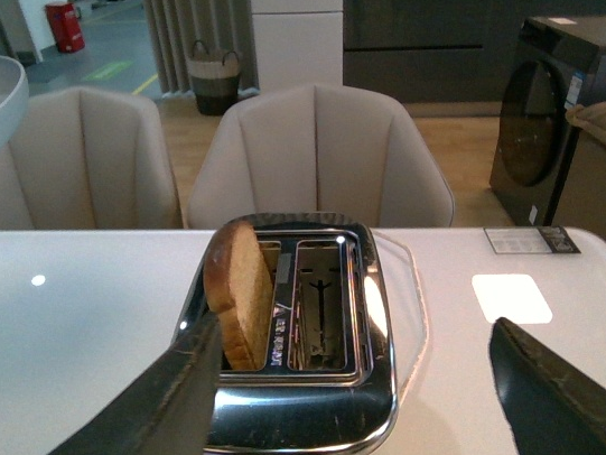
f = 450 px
Range to the surface at (473, 249)? No need to be exact. Use a full sentence. The photo places the surface at (473, 249) at a depth of 28in.
Give me the depth of the surface at (298, 252). No need to be exact. Use a full sentence. The distance between the lens and the surface at (298, 252) is 16in.
Give me the range from the camera to the surface at (295, 381). No need to be exact. Tell me briefly. The camera depth at the surface at (295, 381) is 11in.
which of the surface at (511, 354) and the surface at (280, 453) does the camera see from farther away
Use a full sentence. Between the surface at (511, 354) and the surface at (280, 453), the object deeper in the scene is the surface at (280, 453).
I need the actual distance from the surface at (280, 453) to the surface at (298, 252), not the on-screen one. No need to be exact. Use a full sentence. The surface at (298, 252) lies at a distance from the surface at (280, 453) of about 7in.
What distance separates the surface at (399, 359) from the camera? No need to be exact. Use a full sentence. Seen from the camera, the surface at (399, 359) lies at a depth of 20in.
Estimate the true distance between the surface at (473, 249) and the surface at (76, 373). No need to be exact. Use a full sentence. Taking depth into account, the surface at (473, 249) and the surface at (76, 373) are 23in apart.
